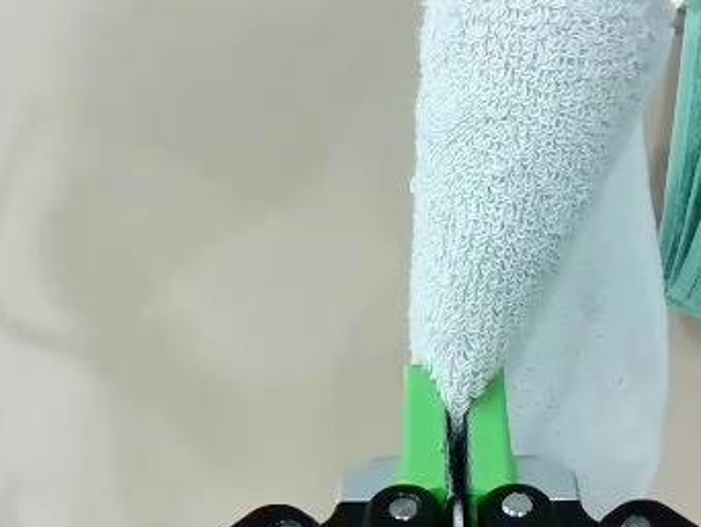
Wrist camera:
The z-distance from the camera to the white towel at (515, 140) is 13.0 centimeters.
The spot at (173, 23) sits 49.9 centimeters from the camera.
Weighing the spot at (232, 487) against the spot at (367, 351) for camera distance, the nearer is the spot at (367, 351).
